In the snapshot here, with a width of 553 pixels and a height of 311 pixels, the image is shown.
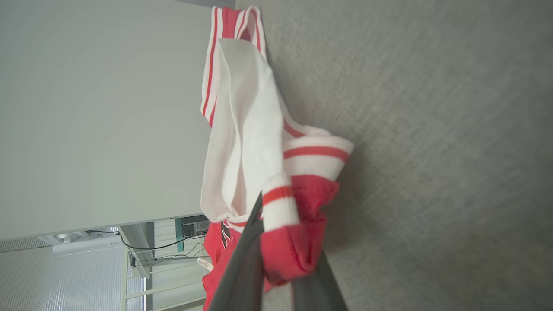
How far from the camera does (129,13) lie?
450 mm

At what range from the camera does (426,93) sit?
62 mm

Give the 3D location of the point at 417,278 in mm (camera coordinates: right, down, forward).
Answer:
(45, 39, 65)

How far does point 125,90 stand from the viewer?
0.567 metres

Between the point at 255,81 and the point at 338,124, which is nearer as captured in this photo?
the point at 338,124

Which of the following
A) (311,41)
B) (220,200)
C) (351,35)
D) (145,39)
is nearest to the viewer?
(351,35)

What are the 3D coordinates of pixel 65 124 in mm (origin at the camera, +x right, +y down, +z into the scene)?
(-589, -86, 574)

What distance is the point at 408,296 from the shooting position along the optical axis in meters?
0.068

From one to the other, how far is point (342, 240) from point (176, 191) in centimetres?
93.8

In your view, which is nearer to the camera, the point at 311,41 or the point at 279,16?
the point at 311,41

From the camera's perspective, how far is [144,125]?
0.659m

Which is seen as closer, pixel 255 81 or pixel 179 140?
pixel 255 81

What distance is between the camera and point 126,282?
1994 millimetres

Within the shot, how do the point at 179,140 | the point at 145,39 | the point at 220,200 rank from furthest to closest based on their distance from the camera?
1. the point at 179,140
2. the point at 145,39
3. the point at 220,200

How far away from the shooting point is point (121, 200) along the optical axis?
0.850 m

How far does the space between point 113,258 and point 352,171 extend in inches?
105.24

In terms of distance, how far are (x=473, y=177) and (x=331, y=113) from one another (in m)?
0.059

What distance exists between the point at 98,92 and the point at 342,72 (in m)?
0.683

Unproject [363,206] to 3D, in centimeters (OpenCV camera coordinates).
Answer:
(3.5, 2.1, 8.4)

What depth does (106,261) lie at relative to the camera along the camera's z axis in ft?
6.496

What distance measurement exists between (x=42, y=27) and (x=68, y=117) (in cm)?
25.0

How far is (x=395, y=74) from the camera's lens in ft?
0.232
